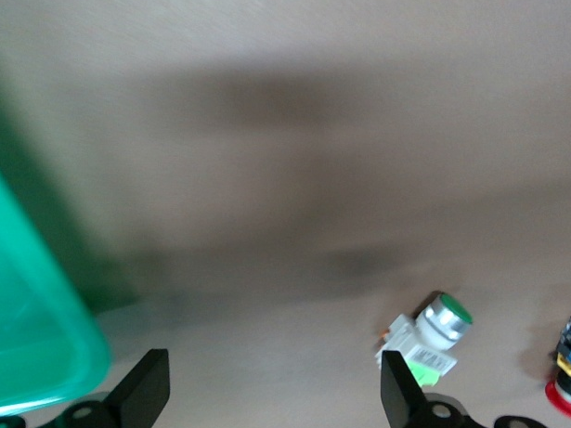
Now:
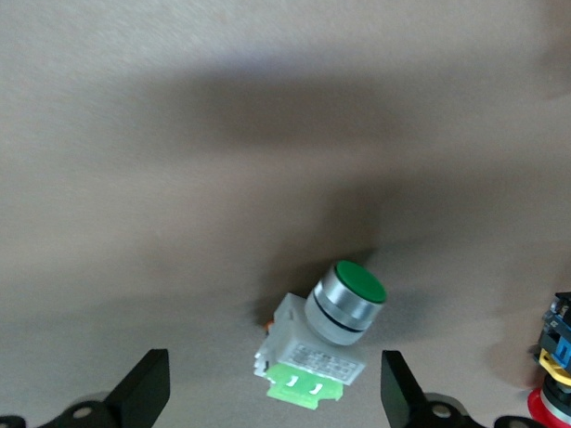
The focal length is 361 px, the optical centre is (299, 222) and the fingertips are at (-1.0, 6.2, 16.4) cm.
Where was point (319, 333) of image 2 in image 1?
[430, 342]
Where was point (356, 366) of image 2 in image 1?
[451, 362]
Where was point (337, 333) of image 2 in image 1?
[442, 342]
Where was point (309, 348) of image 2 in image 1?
[424, 351]
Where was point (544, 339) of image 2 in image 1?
[560, 347]
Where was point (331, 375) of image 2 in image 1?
[434, 368]
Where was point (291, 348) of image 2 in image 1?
[413, 351]
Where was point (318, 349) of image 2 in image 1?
[430, 352]
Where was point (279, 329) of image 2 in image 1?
[397, 338]
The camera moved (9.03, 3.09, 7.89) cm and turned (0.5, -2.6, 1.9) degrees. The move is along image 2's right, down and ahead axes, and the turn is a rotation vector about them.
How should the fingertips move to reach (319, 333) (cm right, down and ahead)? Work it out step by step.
Same point in image 1: (430, 342)
Lens distortion: small
Corrected for the turn = (430, 342) rotated by (-0.5, 2.6, -1.9) degrees = (453, 343)
Disparity in x = 453 - 319 = 134 px
Pixels from centre = 453 - 299 = 154 px
Depth = (focal length * move right - pixels from centre * move ahead) / disparity = (361 * 9.03 - 154 * 7.89) / 134 = (3259.83 - 1215.06) / 134 = 2044.77 / 134 = 15.3 cm
Right of the camera = (x - centre x) * depth / focal length = (319 - 299) * 15.3 / 361 = 0.8 cm
Down from the camera = (y - centre y) * depth / focal length = (333 - 222) * 15.3 / 361 = 4.7 cm
Offset = (right, down, depth) - fingertips = (0.8, 4.7, 15.3) - (-1.0, 6.2, 16.4) = (1.8, -1.5, -1.1) cm
If I closed now, would that point be between the fingertips? maybe
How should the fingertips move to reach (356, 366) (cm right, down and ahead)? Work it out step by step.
Same point in image 1: (451, 362)
Lens distortion: small
Corrected for the turn = (451, 362) rotated by (-0.5, 2.6, -1.9) degrees = (476, 363)
Disparity in x = 476 - 356 = 120 px
Pixels from centre = 476 - 299 = 177 px
Depth = (focal length * move right - pixels from centre * move ahead) / disparity = (361 * 9.03 - 177 * 7.89) / 120 = (3259.83 - 1396.53) / 120 = 1863.3 / 120 = 15.5 cm
Right of the camera = (x - centre x) * depth / focal length = (356 - 299) * 15.5 / 361 = 2.4 cm
Down from the camera = (y - centre y) * depth / focal length = (366 - 222) * 15.5 / 361 = 6.2 cm
Offset = (right, down, depth) - fingertips = (2.4, 6.2, 15.5) - (-1.0, 6.2, 16.4) = (3.4, 0.0, -0.9) cm
If I closed now, would that point be between the fingertips? maybe
